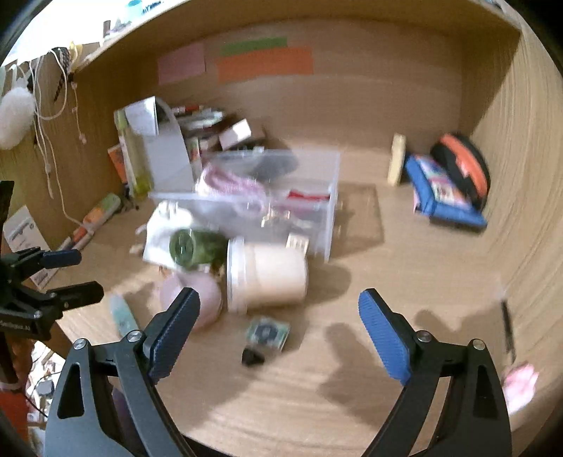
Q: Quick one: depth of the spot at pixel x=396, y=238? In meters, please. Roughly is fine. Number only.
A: 0.27
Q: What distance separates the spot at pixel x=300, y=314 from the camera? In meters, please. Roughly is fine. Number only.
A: 0.20
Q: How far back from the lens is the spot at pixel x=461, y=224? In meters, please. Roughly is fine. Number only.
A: 0.28
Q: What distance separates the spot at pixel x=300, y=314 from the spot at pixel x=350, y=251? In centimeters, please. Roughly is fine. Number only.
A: 11
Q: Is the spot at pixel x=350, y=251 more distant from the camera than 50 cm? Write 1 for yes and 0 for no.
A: 0
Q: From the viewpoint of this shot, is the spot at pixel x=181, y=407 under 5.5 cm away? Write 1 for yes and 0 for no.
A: 0
